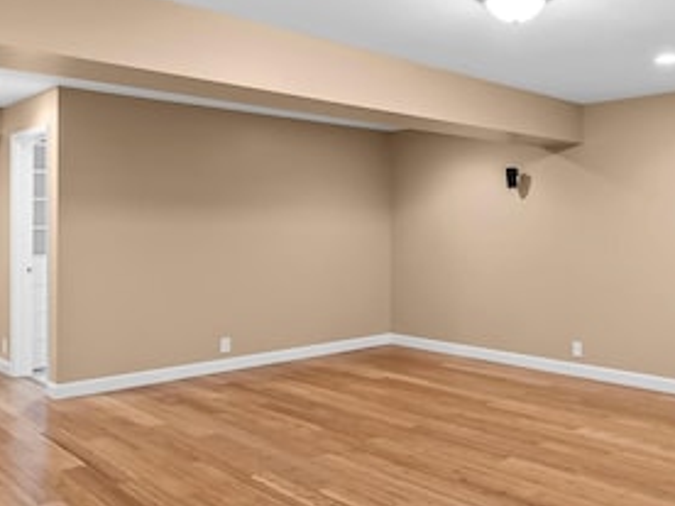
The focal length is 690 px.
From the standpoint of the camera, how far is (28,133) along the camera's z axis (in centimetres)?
658

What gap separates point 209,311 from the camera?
678 cm

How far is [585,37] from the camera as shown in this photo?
12.4 feet

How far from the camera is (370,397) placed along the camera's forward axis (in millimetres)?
5745

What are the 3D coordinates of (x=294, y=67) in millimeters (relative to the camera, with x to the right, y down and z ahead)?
(-228, -1116, 4128)

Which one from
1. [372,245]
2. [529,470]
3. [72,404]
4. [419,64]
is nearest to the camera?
[529,470]

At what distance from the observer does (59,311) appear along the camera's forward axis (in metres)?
6.03

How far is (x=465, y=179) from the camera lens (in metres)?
7.13

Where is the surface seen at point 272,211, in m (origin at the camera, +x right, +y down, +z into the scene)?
(-0.58, -0.45, 7.14)

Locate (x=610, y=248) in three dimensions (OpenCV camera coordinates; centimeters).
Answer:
(242, -3, 577)

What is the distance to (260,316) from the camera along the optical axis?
7.10 m

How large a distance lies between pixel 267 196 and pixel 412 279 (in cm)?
190

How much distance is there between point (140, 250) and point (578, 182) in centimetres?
388

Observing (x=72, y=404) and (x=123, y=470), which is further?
(x=72, y=404)

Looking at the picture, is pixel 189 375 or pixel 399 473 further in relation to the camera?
pixel 189 375

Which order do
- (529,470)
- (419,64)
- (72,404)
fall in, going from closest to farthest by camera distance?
(529,470), (419,64), (72,404)

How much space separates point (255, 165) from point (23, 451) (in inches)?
124

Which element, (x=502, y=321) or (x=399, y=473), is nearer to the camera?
(x=399, y=473)

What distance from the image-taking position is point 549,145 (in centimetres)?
618

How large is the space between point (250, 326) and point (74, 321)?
5.11ft

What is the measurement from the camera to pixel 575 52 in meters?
4.12

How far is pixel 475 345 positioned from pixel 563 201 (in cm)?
186

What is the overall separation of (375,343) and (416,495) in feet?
14.0
